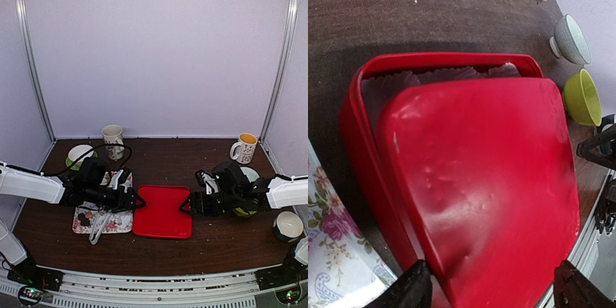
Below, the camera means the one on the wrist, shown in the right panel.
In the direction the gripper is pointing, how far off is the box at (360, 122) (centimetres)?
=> It's 2 cm.
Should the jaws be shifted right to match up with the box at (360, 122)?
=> No.
